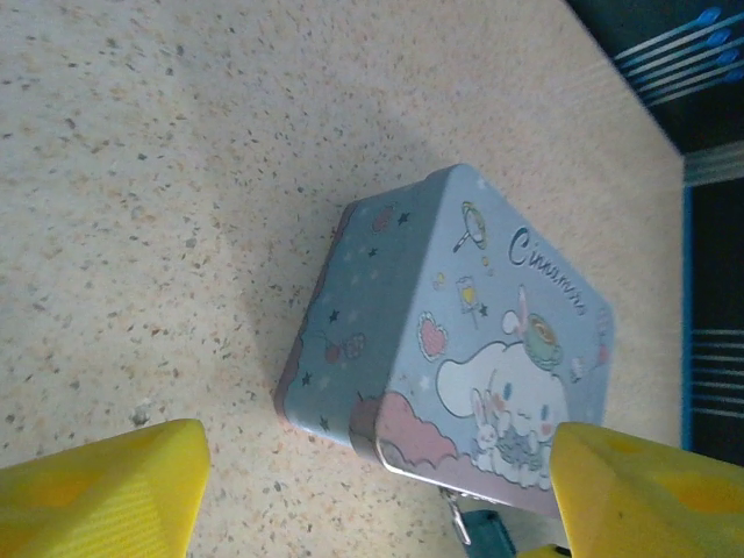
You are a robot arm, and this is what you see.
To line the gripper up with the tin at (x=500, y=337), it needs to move 55 millimetres right.
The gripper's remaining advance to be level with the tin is 104 millimetres.
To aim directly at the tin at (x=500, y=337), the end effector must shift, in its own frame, down.
